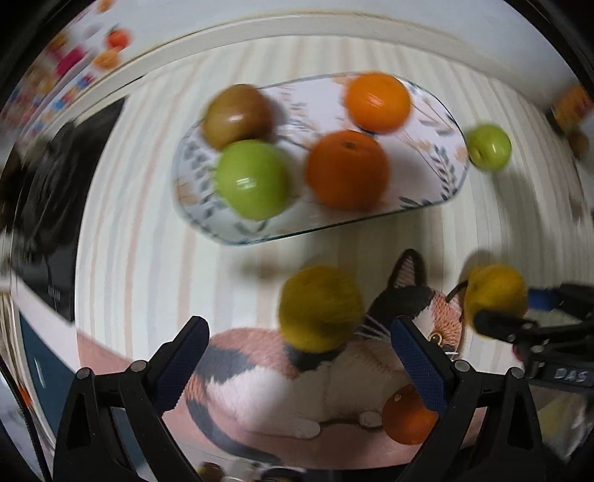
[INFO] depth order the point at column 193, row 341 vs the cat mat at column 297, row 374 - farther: The cat mat at column 297, row 374
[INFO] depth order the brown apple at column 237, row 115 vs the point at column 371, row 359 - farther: The point at column 371, row 359
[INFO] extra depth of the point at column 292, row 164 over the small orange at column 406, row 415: 7.2 cm
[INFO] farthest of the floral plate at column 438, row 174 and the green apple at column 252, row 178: The floral plate
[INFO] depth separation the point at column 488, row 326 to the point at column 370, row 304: 6.4 cm
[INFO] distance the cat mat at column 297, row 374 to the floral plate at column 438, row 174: 21.6 cm
